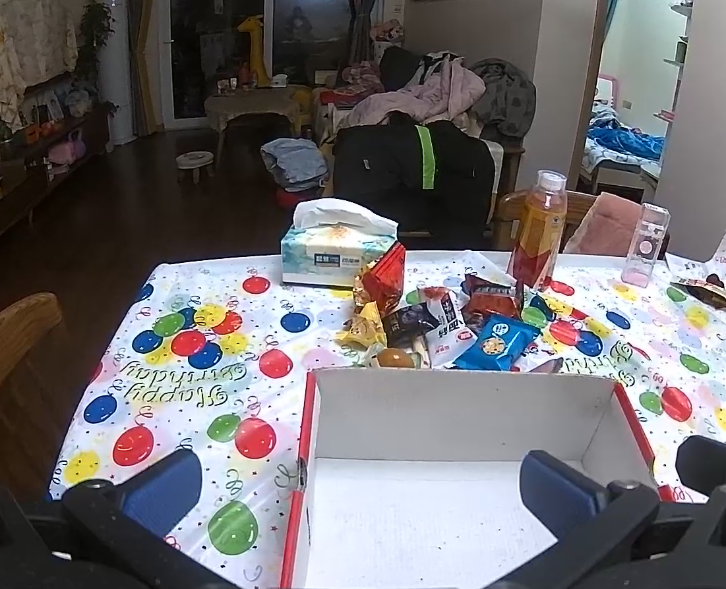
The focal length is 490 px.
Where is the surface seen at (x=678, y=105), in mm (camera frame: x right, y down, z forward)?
(938, -592, 1179)

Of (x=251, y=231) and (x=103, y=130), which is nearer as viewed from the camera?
(x=251, y=231)

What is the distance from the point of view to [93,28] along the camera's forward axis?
3.473 m

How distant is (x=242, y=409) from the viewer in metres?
0.493

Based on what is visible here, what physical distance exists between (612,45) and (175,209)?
481.6 centimetres

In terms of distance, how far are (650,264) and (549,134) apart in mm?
1721

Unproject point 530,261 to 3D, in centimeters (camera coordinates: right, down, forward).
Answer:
(25.0, -5.3, 70.6)

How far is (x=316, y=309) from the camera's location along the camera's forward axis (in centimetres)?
66.3

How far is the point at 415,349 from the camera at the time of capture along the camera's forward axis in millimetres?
591

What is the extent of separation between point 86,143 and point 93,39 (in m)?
1.076

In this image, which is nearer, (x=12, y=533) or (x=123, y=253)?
(x=12, y=533)

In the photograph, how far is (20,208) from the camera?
2.493m

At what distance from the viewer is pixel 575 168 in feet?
7.775

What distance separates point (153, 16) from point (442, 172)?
12.622ft

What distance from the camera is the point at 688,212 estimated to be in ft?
3.894

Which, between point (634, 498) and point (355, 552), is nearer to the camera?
point (634, 498)

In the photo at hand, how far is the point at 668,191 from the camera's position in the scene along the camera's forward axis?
127.8cm

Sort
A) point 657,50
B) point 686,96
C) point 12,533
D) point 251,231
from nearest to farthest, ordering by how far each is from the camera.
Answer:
point 12,533
point 686,96
point 251,231
point 657,50

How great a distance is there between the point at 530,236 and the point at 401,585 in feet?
1.717

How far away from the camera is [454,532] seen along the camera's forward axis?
1.249 ft

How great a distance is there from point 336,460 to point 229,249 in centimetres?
202.9

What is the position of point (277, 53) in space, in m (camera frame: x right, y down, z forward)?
(-0.859, -2.466, 4.516)

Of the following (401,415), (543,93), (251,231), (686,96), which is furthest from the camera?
(251,231)
